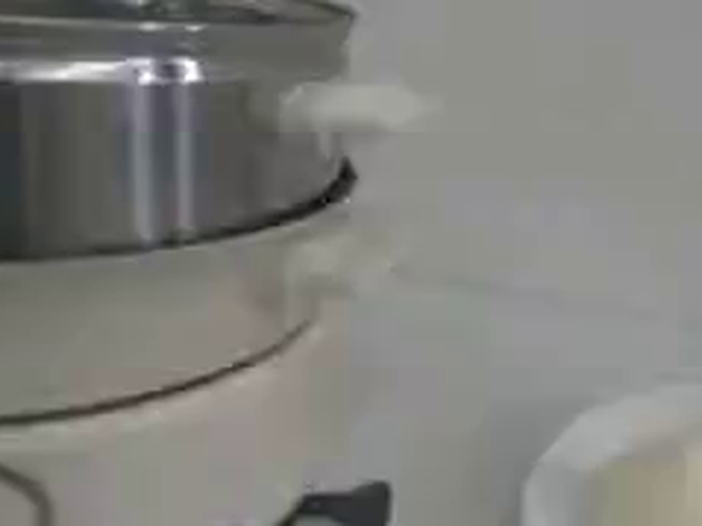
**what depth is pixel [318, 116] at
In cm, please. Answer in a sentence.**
The distance from the camera to pixel [318, 116] comes out to 36.9 centimeters.

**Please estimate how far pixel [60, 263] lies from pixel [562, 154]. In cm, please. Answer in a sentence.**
Measured in 3D, the distance from pixel [60, 263] to pixel [562, 154] is 44.5 centimeters.

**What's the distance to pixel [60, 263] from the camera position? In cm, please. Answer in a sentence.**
Pixel [60, 263] has a depth from the camera of 32.1 centimeters.

